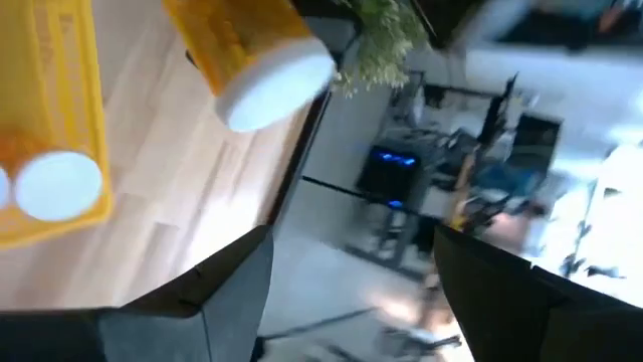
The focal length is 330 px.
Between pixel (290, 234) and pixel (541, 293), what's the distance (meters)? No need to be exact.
2.3 m
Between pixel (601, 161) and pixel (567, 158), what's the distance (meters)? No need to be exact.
0.3 m
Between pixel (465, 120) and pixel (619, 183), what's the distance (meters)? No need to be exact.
1.7 m
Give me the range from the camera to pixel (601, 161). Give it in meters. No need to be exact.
3.5 m
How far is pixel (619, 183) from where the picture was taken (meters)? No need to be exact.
3.3 m
